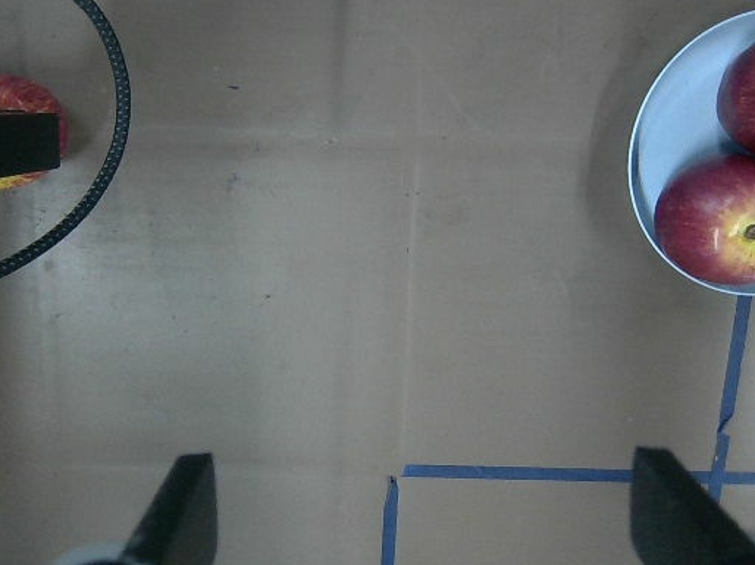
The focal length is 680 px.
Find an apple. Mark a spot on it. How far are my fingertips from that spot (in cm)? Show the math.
Where the fingertips would meet: at (420, 472), depth ≈ 16.0 cm
Apple: at (729, 217), depth ≈ 38.9 cm
Forward = object depth − fingertip depth = 38.9 − 16.0 = 22.9 cm
Right of the fingertips ≈ 19.2 cm
Down from the fingertips ≈ -5.9 cm
Distance = √(forward² + right² + down²) = √(22.9² + 19.2² + (-5.9)²) = 30.5 cm
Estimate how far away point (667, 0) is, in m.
0.432
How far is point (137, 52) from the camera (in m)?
0.435
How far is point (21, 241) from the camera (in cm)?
45.8
